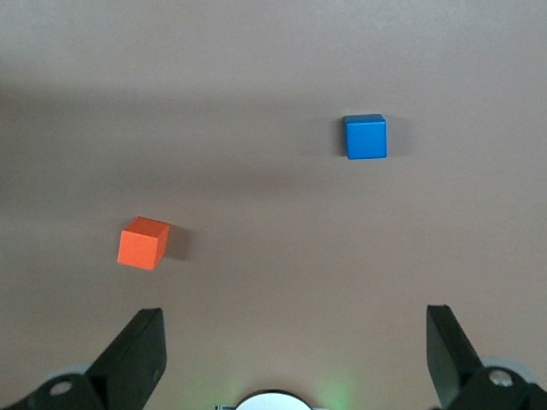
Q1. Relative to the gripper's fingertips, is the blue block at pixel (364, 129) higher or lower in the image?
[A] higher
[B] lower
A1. [A]

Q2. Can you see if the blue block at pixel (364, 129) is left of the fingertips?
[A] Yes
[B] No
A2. [B]

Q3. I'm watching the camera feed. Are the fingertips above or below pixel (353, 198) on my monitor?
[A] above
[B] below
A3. [B]

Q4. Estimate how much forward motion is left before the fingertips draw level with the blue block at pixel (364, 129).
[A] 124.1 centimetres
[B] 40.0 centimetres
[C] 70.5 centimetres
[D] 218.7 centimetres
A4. [B]

